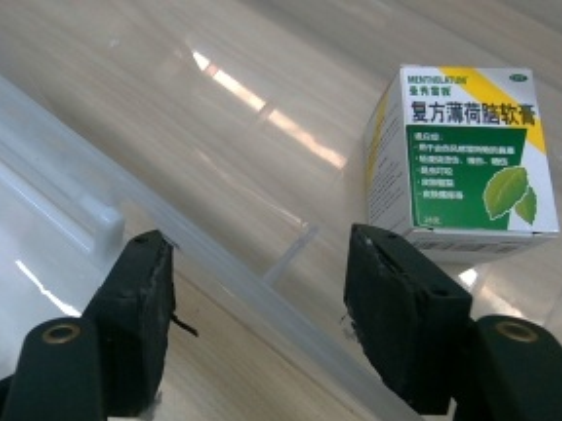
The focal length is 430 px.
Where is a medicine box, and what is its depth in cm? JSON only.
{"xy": [463, 162], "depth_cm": 13.8}
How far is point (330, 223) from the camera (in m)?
0.18
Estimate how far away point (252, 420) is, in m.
0.16
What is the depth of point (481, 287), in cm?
17.5
